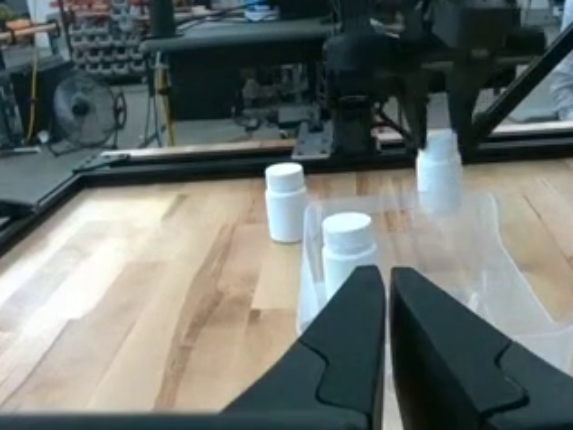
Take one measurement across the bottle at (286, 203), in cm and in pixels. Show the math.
Actual size: about 7.8 cm
Endpoints: (286, 163), (286, 243)
Apparent size = 243 - 163 = 80 px
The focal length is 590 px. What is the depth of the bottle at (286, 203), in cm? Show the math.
Depth = focal length * actual size / apparent size = 590 * 7.8 / 80 = 57.5 cm
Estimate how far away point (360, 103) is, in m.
0.75
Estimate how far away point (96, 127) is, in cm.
351.8
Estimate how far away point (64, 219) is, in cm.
66.6
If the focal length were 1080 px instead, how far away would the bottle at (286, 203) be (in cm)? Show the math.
Depth = focal length * actual size / apparent size = 1080 * 7.8 / 80 = 105.3 cm
